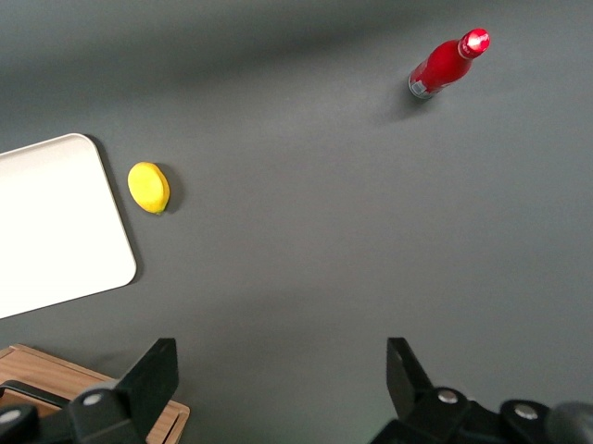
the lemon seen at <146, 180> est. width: 6.0 centimetres
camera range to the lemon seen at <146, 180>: 56.8 centimetres
